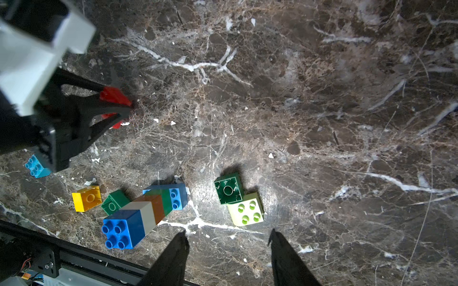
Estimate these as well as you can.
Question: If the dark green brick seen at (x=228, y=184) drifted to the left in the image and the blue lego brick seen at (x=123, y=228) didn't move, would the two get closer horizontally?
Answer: yes

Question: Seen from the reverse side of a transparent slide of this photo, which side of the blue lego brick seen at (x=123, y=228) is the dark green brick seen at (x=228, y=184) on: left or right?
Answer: left

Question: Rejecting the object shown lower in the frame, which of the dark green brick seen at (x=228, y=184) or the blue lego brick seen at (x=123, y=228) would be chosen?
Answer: the dark green brick

